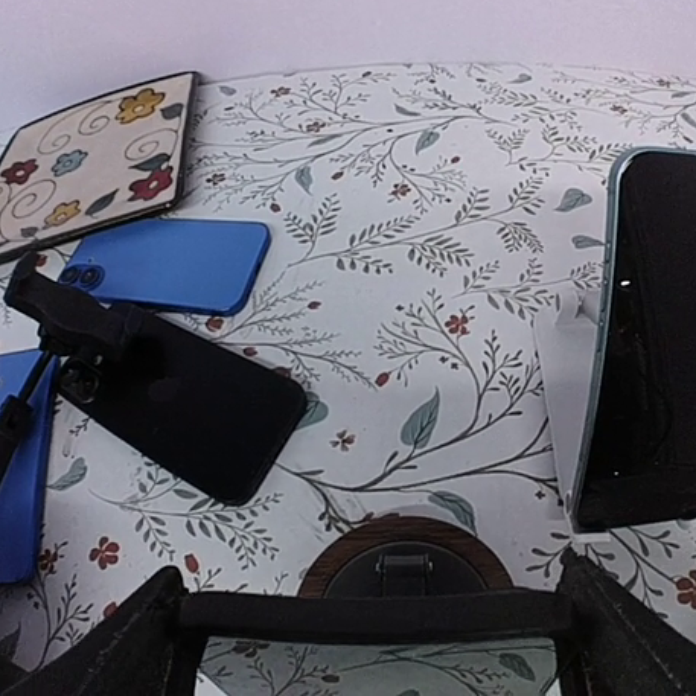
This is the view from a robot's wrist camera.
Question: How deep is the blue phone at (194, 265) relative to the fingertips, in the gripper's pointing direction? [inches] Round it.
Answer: 9 inches

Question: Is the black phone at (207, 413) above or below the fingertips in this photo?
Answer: above

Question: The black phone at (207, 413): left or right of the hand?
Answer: left

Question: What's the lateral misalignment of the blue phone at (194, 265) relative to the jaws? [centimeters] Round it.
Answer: left by 11 centimeters

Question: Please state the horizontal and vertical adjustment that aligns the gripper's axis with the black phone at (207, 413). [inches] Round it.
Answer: left by 3 inches, down by 2 inches

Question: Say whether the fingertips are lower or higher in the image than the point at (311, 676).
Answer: higher

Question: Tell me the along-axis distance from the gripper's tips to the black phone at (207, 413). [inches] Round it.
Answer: 6 inches

